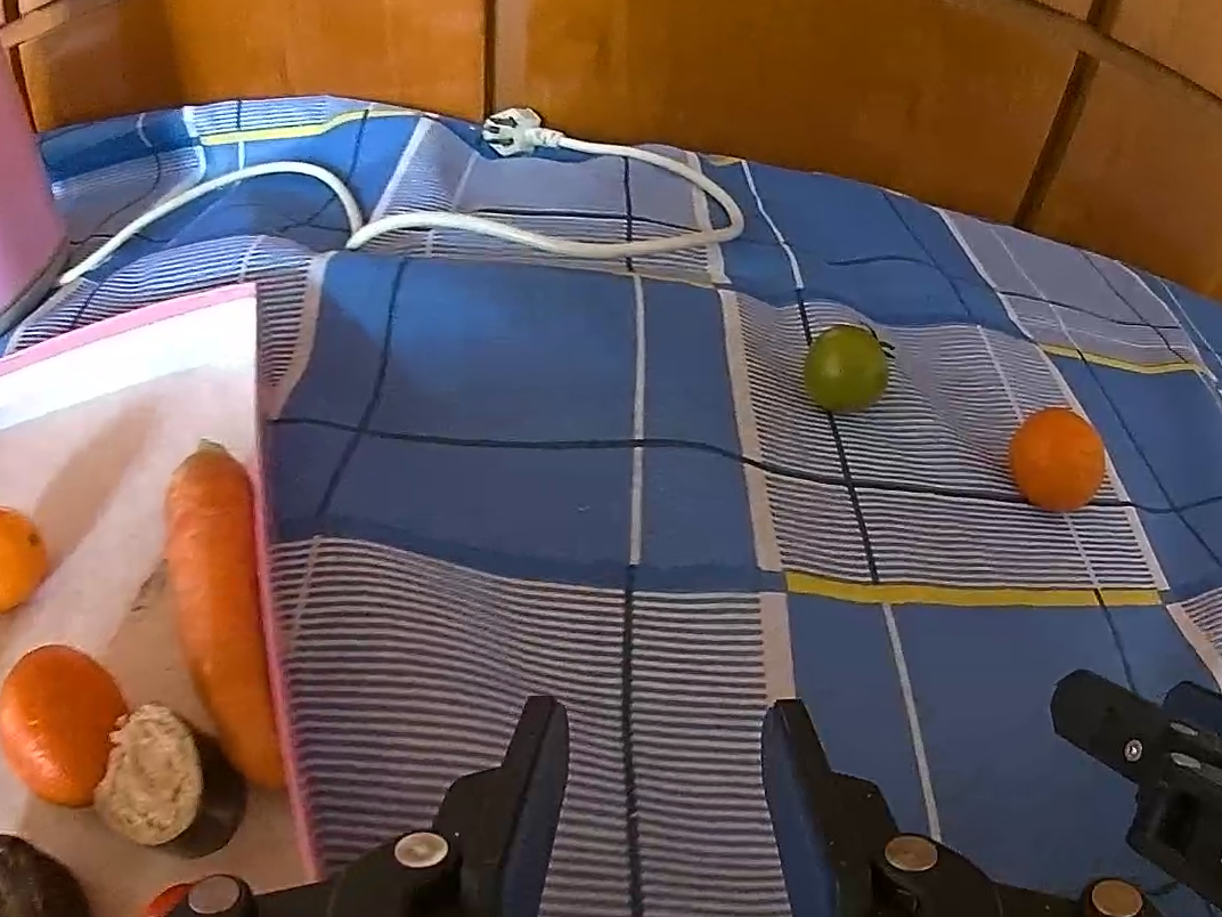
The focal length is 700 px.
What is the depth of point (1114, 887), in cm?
6.3
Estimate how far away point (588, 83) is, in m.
0.366
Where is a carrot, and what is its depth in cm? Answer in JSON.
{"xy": [213, 574], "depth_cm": 14.8}
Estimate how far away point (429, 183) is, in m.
0.320
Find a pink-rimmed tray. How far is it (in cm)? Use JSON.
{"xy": [74, 430], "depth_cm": 19.6}
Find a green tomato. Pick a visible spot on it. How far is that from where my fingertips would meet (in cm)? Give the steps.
Where the fingertips would meet: pixel (660, 713), depth ~ 13.1 cm
Green tomato: pixel (847, 363), depth ~ 24.6 cm
Forward = object depth - fingertip depth = 24.6 - 13.1 = 11.5 cm
Right of the fingertips ~ 6.8 cm
Down from the fingertips ~ -9.6 cm
Total distance = sqrt(forward**2 + right**2 + down**2) = sqrt(11.5**2 + 6.8**2 + (-9.6)**2) = 16.5 cm
